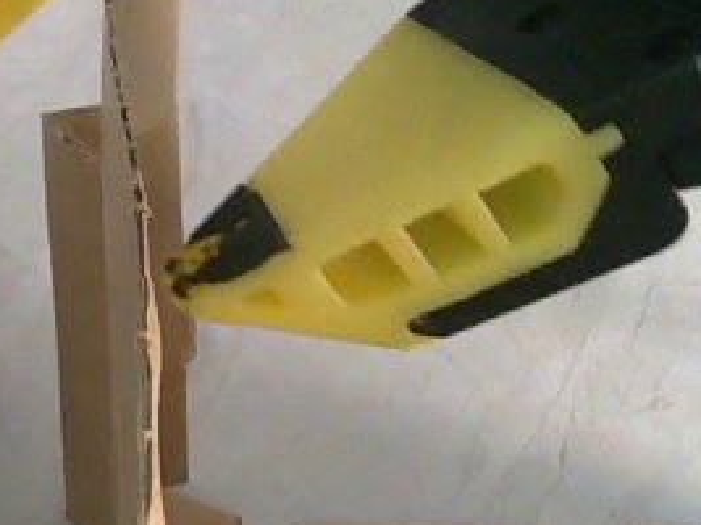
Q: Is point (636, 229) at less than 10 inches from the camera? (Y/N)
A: Y.
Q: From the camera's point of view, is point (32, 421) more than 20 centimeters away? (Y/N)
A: Y.
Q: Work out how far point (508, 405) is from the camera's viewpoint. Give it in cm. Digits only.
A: 40.2
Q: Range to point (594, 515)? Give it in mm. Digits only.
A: 378
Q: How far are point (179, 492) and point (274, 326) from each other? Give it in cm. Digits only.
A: 20.4
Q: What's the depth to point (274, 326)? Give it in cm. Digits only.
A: 15.5
